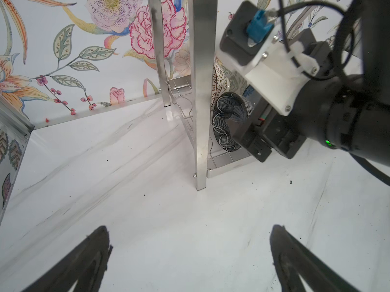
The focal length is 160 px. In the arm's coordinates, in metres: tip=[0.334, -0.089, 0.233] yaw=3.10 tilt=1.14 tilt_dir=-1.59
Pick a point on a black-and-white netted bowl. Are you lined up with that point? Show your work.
Black-and-white netted bowl: at (224, 111)
Going straight down, the gripper lands at: (195, 265)
Gap right in the picture ≈ 0.076 m
Gap up in the picture ≈ 0.265 m
Picture right, in the arm's axes = (cos(yaw), sin(yaw)) = (cos(3.10), sin(3.10)) = (-0.999, 0.042)
Picture up, in the arm's axes = (-sin(yaw), cos(yaw)) = (-0.042, -0.999)
Move = gap right × picture right + gap up × picture up = 0.076 × (-0.999, 0.042) + 0.265 × (-0.042, -0.999) = (-0.087, -0.262) m
New position = tip + move = (0.334, -0.089) + (-0.087, -0.262) = (0.247, -0.351) m
Distance to move = √((-0.087)² + (-0.262)²) = 0.276 m
Lined up (within 0.02 m)? 0.276 ≥ 0.02, so no
